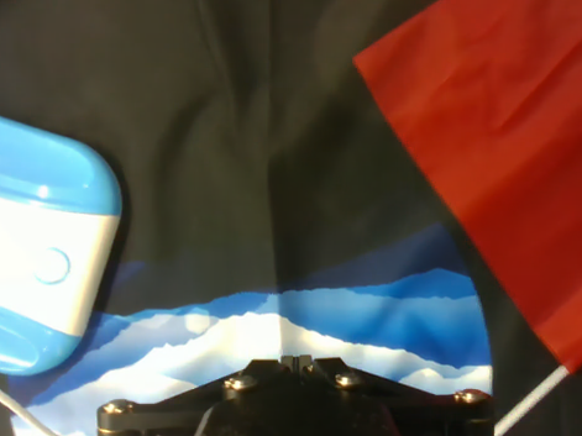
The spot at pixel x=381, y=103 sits 410mm from the camera.
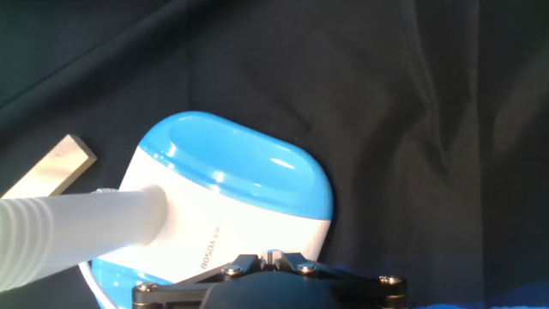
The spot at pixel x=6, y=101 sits 313mm from the camera.
